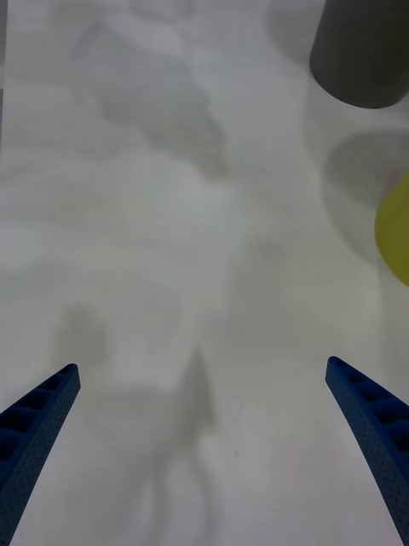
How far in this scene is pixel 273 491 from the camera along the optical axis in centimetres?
29.1

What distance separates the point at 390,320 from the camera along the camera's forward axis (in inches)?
14.53

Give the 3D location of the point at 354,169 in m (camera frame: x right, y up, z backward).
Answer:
(0.205, 0.143, -0.446)

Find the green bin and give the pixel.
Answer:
(397, 230)

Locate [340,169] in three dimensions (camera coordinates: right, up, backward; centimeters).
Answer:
(18.6, 14.1, -44.3)

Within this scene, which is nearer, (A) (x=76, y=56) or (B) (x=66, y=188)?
(B) (x=66, y=188)

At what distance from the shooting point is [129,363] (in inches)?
12.43

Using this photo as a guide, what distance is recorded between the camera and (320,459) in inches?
12.08

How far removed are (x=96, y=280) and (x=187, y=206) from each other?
13.2cm

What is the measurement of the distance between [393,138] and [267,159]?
20.1cm

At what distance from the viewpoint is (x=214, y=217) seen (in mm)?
386

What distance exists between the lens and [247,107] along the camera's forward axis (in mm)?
466

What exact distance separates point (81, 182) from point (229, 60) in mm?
306

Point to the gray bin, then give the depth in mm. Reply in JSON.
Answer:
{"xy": [362, 51], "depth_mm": 424}

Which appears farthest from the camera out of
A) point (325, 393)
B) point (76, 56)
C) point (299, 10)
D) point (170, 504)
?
point (299, 10)

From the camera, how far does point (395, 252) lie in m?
0.376

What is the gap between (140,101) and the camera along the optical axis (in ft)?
1.442

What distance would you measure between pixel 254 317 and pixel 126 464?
0.585 feet

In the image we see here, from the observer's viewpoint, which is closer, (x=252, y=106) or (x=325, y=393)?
(x=325, y=393)
